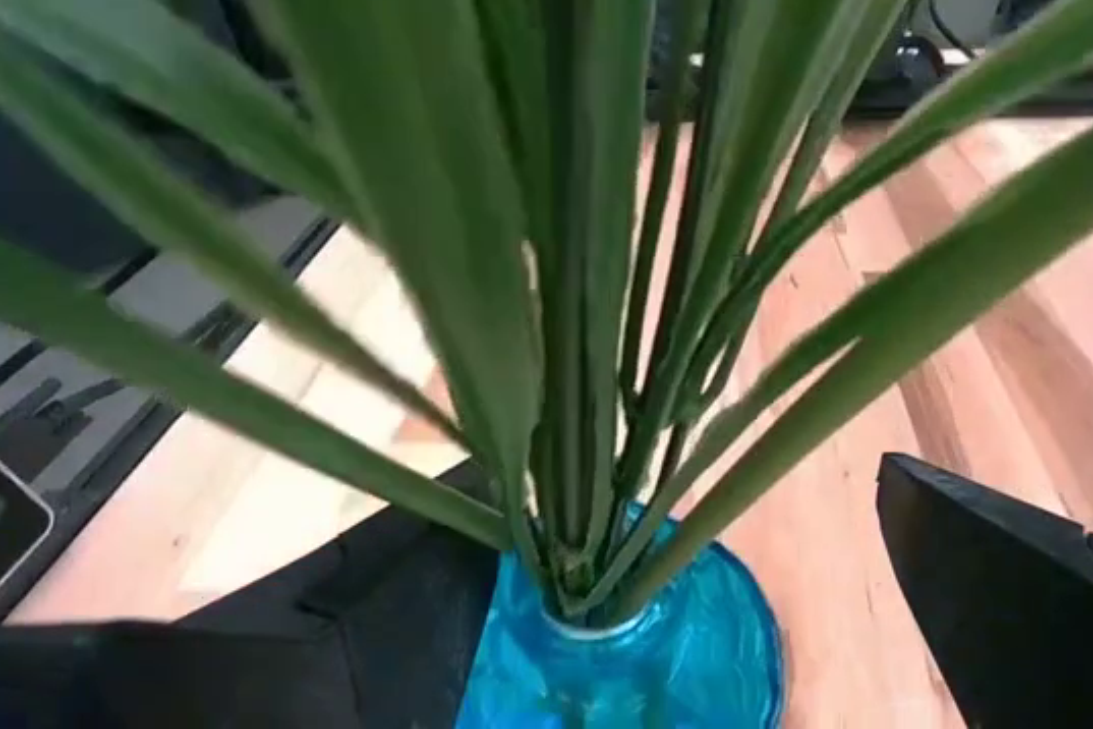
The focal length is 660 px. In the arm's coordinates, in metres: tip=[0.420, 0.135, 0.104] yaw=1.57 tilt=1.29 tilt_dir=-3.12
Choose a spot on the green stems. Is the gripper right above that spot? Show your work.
Green stems: at (587, 304)
Where the gripper would land: (705, 562)
Offset right in the image ≈ -0.012 m
Offset up in the image ≈ -0.021 m (as if seen from straight overhead; perspective puts the point's pixel above the landing spot)
Image right, in the arm's axes = (cos(yaw), sin(yaw)) = (cos(1.57), sin(1.57)) = (0.001, 1.000)
Image up, in the arm's axes = (-sin(yaw), cos(yaw)) = (-1.000, 0.001)
Move = offset right * image right + offset up * image up = -0.012 * (0.001, 1.000) + (-0.021) * (-1.000, 0.001) = (0.021, -0.012) m
Goal = tip + move = (0.420, 0.135) + (0.021, -0.012) = (0.441, 0.123) m
Distance to move = sqrt(0.021^2 + (-0.012)^2) = 0.024 m
Lined up (within 0.02 m)? 0.024 >= 0.02, so no
